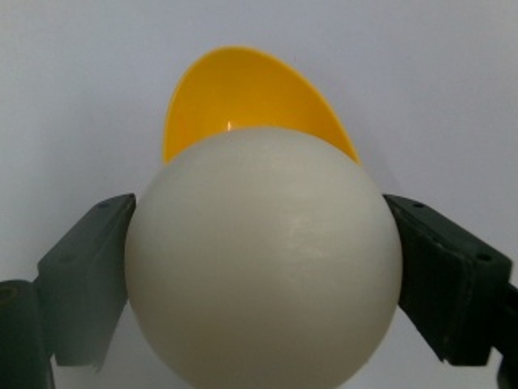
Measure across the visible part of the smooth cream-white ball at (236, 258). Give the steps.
Physical size: about 6.3 cm
Edge pixels: (127, 258), (400, 258)
Apparent size = 400 - 127 = 273 px
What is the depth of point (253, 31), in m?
0.204
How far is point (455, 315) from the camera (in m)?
0.068
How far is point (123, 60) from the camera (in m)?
0.202
